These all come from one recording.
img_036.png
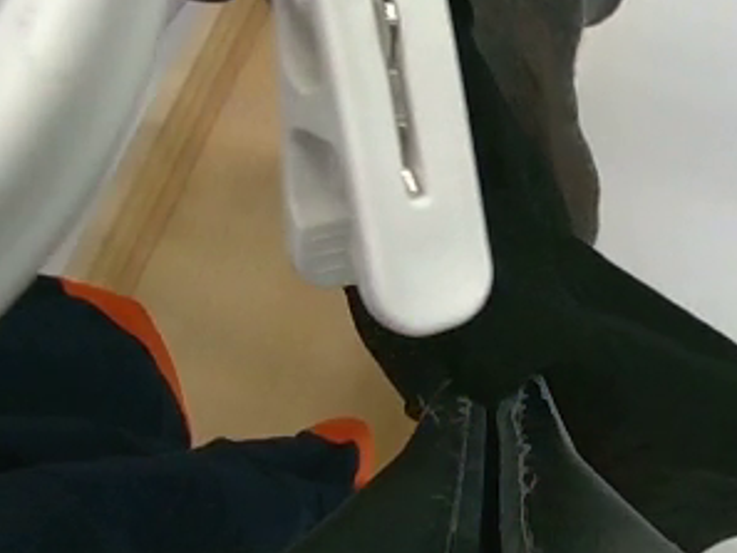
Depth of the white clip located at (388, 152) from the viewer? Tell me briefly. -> Roughly 4.1 inches from the viewpoint.
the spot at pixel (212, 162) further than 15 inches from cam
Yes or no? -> Yes.
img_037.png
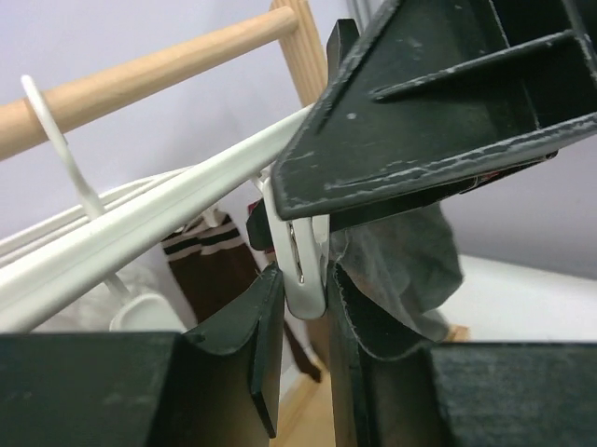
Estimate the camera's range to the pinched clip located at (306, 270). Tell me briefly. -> 5.2 inches or so.
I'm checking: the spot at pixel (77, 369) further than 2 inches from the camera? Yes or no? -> No.
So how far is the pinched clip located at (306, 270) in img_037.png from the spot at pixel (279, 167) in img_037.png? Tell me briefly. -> 2.2 inches or so.
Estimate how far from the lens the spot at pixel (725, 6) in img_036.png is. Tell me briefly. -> 24.0 inches from the camera.
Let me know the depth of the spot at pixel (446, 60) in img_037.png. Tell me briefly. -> Looks like 3.6 inches.
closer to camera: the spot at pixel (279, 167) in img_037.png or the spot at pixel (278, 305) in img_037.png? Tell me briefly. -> The spot at pixel (279, 167) in img_037.png, I think.
